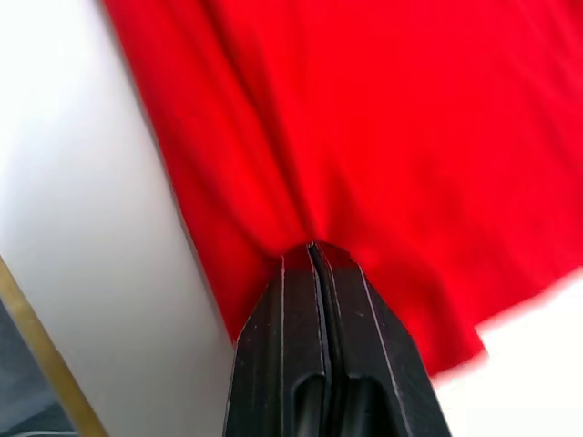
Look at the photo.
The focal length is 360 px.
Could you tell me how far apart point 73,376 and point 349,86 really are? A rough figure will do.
0.11 m.

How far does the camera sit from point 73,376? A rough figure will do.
0.09 m.

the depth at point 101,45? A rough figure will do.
0.10 m.

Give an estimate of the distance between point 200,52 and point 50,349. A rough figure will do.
0.08 m.

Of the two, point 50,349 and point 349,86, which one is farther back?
Point 349,86.

